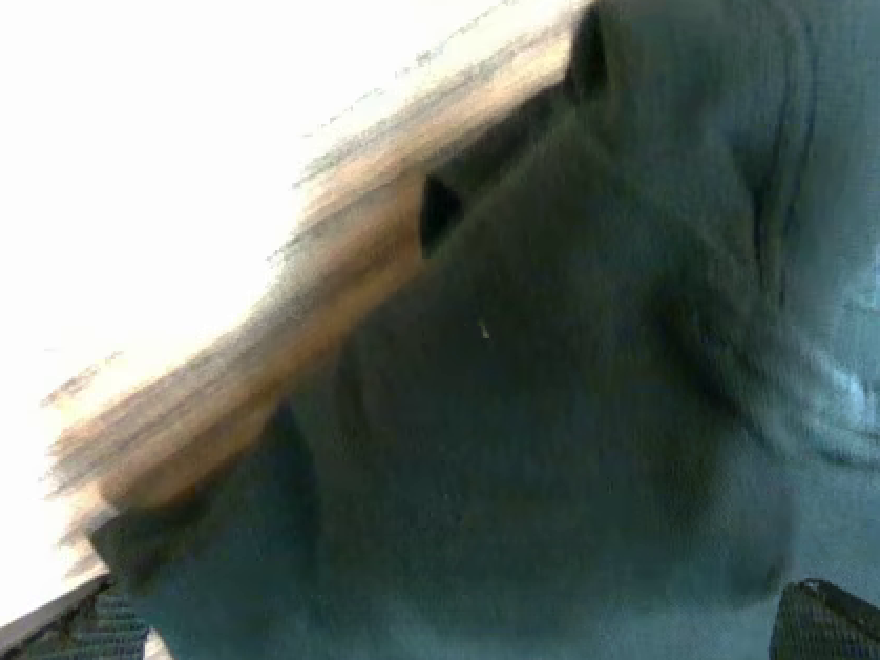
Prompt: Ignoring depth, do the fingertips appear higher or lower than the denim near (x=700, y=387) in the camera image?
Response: In the camera image, the fingertips appear lower than the denim near (x=700, y=387).

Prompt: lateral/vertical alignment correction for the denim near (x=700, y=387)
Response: Shift 3 cm to the right and 3 cm up.

